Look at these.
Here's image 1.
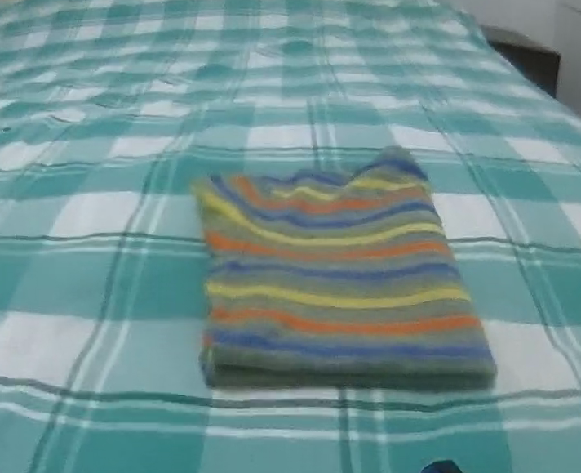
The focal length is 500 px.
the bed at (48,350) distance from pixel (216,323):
11.9 centimeters
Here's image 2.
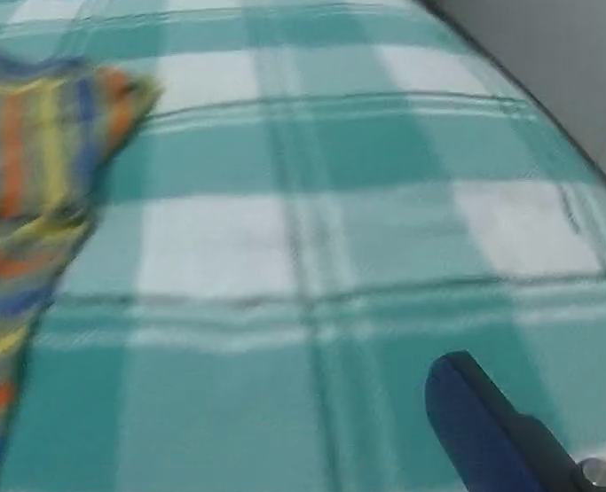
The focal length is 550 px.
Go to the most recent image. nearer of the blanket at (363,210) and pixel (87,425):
pixel (87,425)
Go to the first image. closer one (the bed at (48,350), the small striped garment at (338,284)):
the bed
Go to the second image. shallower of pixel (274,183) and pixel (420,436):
pixel (420,436)
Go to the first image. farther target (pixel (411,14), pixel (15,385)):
pixel (411,14)
